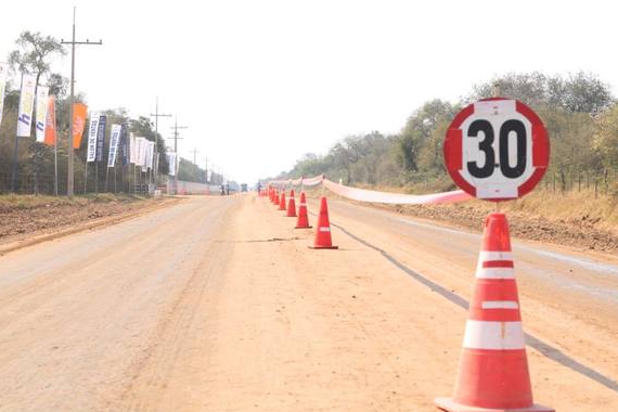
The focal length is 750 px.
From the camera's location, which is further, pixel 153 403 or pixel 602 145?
pixel 602 145

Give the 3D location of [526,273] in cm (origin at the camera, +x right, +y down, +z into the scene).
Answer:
(361, 113, 1252)

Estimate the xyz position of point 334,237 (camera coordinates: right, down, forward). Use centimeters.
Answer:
(61, 77, 1803)

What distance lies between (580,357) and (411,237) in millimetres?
12994

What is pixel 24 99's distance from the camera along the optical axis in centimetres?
3789

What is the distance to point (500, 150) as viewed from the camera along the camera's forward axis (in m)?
4.87

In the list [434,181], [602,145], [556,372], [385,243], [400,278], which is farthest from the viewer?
[434,181]

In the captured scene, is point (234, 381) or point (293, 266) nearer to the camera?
point (234, 381)

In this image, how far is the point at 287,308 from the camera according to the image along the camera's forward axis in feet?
28.3

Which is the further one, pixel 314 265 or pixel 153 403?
pixel 314 265

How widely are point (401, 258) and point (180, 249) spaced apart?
4599 millimetres

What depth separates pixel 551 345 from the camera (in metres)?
6.88

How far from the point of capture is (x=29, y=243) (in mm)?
17779

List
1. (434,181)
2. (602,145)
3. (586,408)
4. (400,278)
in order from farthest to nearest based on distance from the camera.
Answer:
1. (434,181)
2. (602,145)
3. (400,278)
4. (586,408)

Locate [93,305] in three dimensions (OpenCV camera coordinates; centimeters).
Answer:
(-259, 119, 905)

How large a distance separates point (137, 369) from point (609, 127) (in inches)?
1036

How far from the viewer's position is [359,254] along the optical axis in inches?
566

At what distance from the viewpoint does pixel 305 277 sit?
11184mm

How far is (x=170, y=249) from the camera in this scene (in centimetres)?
1553

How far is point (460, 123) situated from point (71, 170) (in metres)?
40.2

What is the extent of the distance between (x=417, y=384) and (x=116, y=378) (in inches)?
88.8

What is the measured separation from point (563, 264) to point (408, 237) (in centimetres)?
561

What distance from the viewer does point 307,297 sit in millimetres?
9356
